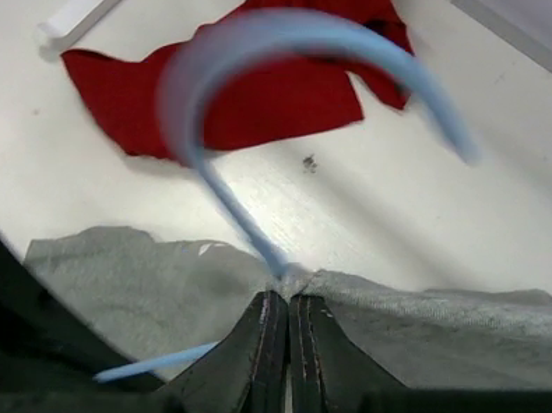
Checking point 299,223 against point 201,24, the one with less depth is point 299,223.
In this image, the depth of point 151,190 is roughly 56.2 centimetres.
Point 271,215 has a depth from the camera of 55.0 centimetres.
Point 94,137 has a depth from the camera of 58.4 centimetres.
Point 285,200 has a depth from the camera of 55.5 centimetres.
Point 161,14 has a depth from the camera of 63.5 centimetres.
